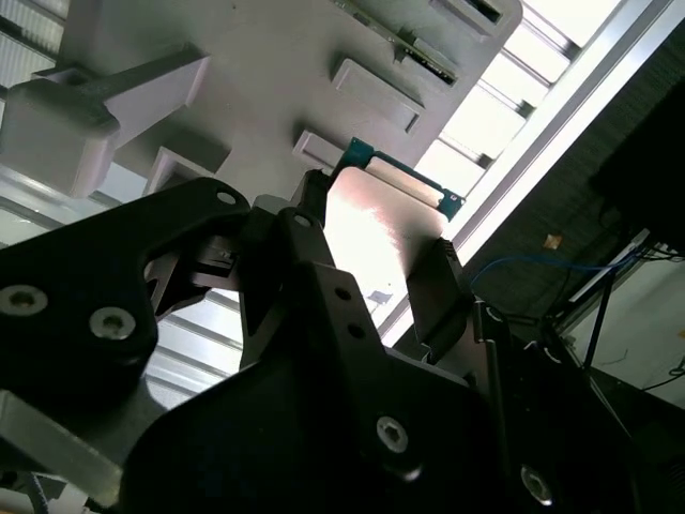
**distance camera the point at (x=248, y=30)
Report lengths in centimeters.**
About 23.5 centimeters.

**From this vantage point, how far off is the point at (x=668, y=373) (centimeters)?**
About 132.5 centimeters.

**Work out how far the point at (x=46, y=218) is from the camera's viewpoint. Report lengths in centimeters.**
About 30.3 centimeters.

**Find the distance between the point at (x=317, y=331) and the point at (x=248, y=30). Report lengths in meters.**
About 0.215 meters.

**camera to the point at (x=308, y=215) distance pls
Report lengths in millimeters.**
About 116 millimeters.

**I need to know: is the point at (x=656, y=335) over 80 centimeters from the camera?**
Yep.

